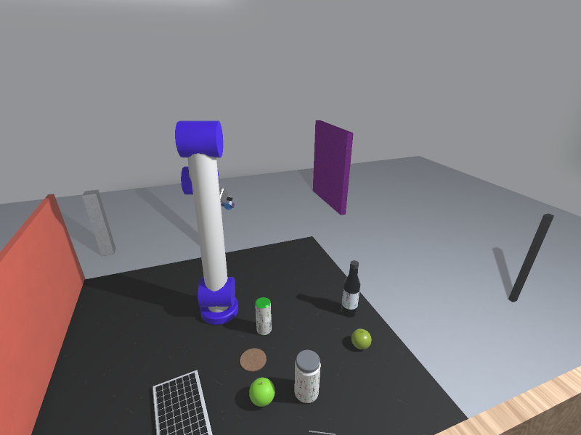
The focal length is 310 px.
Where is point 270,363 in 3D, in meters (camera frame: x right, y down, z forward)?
(-0.064, 0.472, 1.001)

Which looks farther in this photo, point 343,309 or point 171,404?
point 343,309

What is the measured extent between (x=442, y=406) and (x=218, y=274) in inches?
31.12

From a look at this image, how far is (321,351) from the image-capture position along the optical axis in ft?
3.42

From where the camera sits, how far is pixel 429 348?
219.8cm

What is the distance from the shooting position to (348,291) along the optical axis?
3.703 feet

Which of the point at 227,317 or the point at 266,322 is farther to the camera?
the point at 227,317

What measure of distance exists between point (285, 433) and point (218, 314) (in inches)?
18.37

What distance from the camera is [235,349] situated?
1.05m

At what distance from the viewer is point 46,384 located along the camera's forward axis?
92.0cm

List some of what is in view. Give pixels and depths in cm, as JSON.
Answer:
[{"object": "coaster", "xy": [253, 359], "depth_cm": 100.8}, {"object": "jar", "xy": [307, 376], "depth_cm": 82.8}, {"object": "bottle", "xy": [351, 291], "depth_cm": 112.6}, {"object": "can", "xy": [263, 315], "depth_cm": 105.7}]

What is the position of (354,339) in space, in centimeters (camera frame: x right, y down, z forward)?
(21.2, 40.9, 103.6)

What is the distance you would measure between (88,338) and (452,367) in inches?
82.99

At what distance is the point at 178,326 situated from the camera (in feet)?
3.73

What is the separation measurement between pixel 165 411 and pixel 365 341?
2.047 ft

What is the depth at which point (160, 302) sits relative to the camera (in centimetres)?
124.8

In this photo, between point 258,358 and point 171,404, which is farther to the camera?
point 258,358

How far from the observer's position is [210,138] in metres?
0.89
